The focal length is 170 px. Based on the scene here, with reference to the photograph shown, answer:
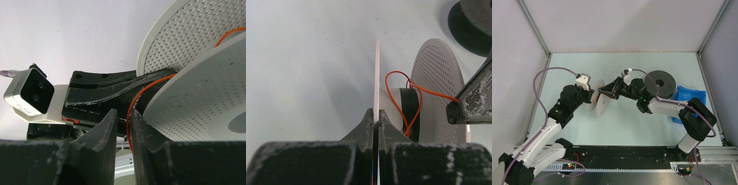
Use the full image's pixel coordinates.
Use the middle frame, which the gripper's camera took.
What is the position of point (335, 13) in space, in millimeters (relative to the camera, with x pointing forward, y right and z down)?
(436, -88, -206)

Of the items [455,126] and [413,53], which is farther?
[413,53]

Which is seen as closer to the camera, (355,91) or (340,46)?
(355,91)

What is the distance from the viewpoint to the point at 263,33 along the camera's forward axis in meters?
0.413

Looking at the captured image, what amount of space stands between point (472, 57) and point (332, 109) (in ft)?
1.163

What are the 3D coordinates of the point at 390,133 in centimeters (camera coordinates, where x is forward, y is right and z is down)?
(8.9, 1.2, 2.2)

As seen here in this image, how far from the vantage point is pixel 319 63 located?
15.08 inches

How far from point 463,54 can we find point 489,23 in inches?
3.22

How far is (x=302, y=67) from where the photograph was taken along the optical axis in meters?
0.379

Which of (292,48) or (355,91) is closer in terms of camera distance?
(355,91)

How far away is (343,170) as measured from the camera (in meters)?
0.032

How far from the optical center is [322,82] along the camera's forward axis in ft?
1.204

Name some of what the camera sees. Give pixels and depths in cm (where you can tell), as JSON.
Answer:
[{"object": "cable", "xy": [435, 93]}, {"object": "white spool", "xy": [440, 73], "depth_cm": 15.1}]

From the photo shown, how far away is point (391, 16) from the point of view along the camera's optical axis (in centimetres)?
43.3

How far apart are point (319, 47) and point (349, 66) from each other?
0.288ft

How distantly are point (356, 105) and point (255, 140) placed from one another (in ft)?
0.661

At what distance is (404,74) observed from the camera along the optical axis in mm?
361

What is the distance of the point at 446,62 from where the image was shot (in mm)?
141
